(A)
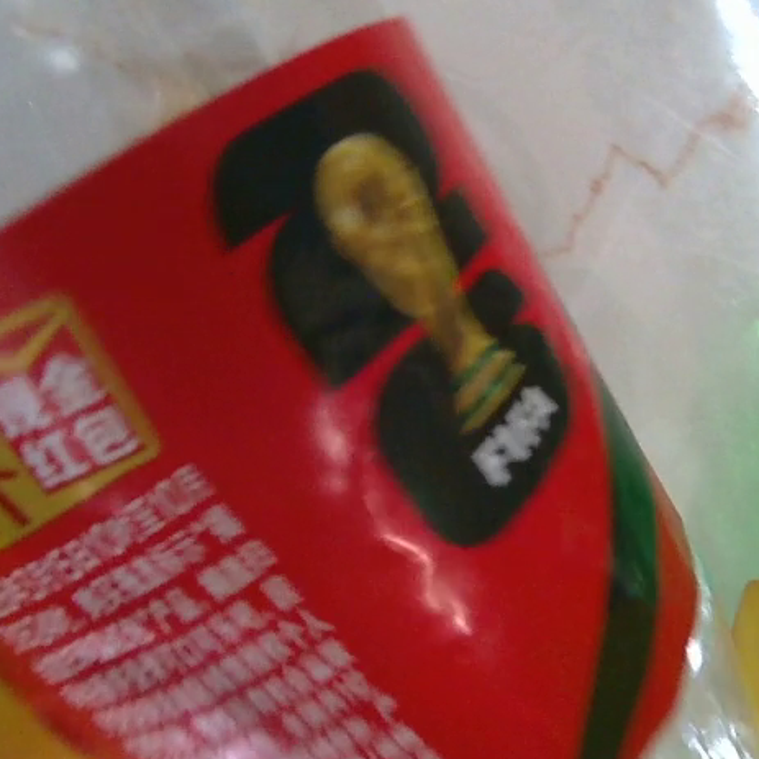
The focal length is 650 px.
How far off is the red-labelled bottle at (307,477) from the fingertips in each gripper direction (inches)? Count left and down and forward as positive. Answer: (0.4, -1.8, -1.2)
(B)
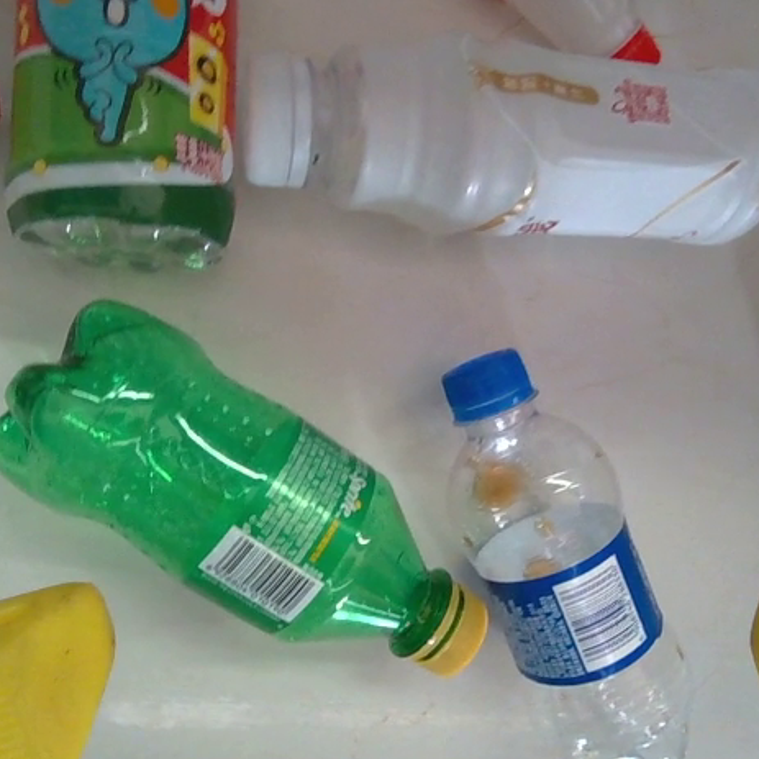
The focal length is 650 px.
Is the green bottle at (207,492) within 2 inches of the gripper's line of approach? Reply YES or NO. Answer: NO
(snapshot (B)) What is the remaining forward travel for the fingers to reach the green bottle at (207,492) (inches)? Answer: 2.9
